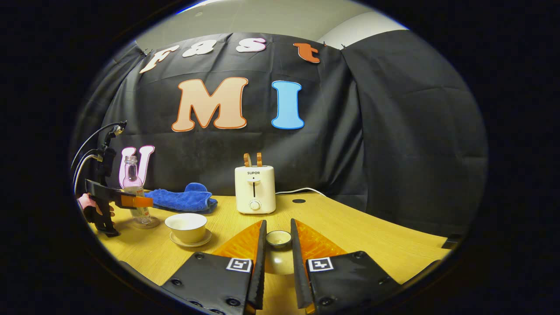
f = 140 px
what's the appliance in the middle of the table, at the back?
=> It's a toaster.
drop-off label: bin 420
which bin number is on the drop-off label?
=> The drop-off label says bin 420.
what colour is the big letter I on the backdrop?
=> The letter I is blue.
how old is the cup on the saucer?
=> Can't tell the cup's age from a photo.
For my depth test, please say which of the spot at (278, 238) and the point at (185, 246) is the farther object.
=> the point at (185, 246)
